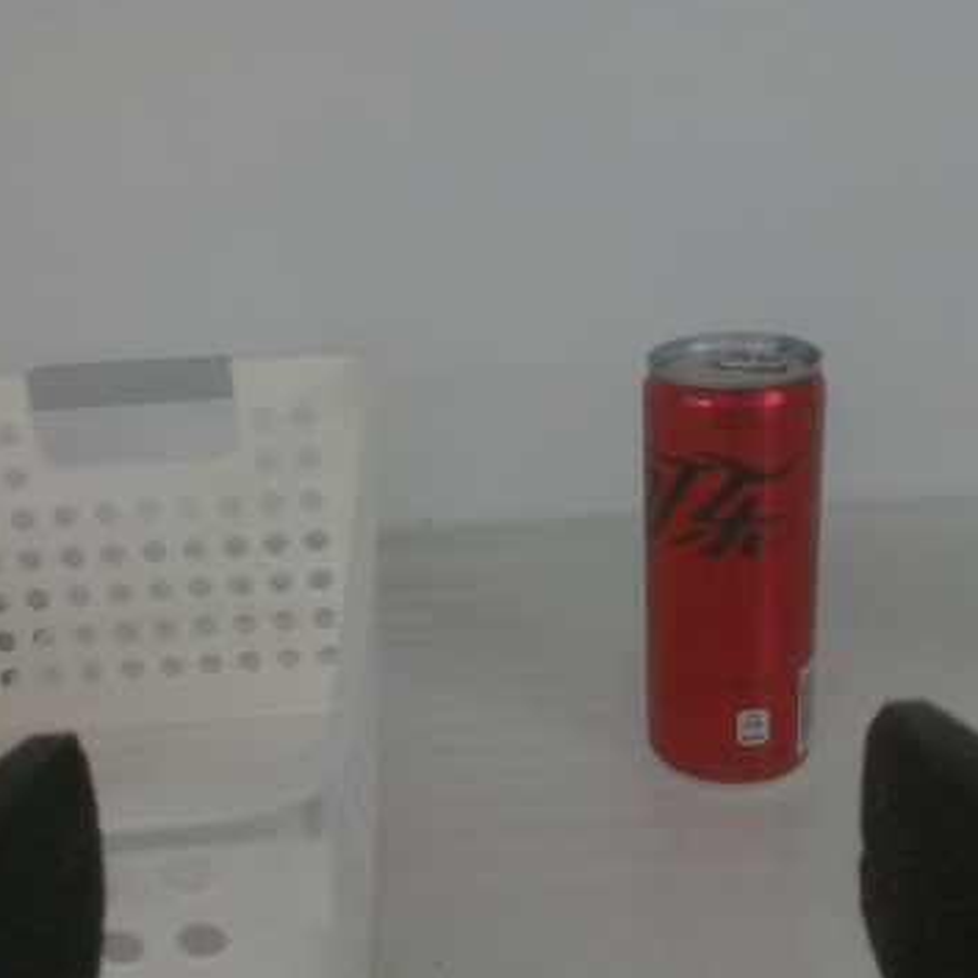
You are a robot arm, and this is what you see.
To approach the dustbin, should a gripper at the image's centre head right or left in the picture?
left
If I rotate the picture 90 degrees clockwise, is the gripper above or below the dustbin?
below
